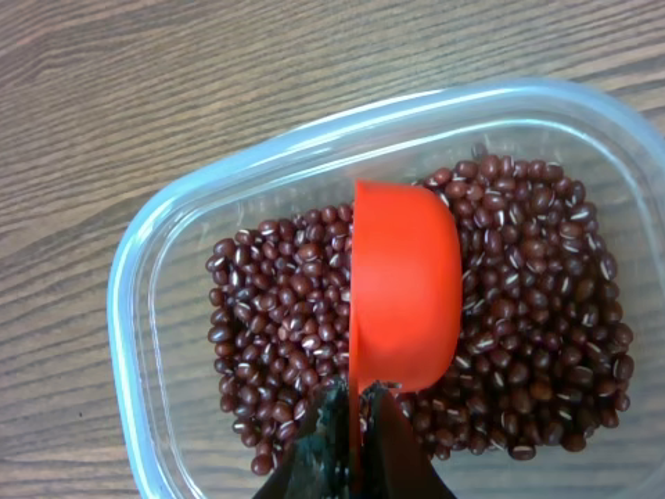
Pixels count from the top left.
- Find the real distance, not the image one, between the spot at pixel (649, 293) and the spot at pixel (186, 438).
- about 8.1 inches
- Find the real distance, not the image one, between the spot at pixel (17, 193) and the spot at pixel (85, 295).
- about 2.9 inches
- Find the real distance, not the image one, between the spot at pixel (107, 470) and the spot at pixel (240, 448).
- about 3.0 inches
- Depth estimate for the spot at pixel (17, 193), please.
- about 10.1 inches
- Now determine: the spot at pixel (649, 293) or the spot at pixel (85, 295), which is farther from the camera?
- the spot at pixel (85, 295)
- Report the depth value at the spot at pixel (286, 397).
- about 6.4 inches
